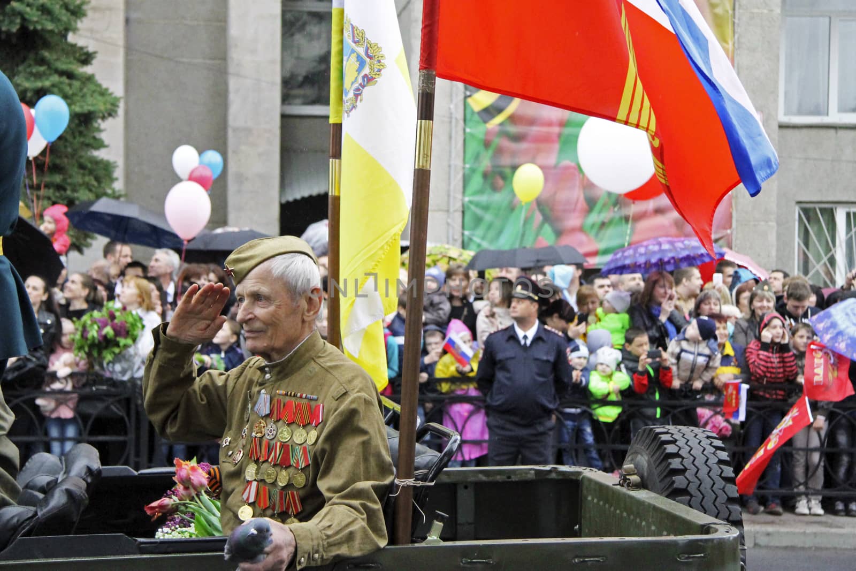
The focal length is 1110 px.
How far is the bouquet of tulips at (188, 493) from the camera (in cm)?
392.0
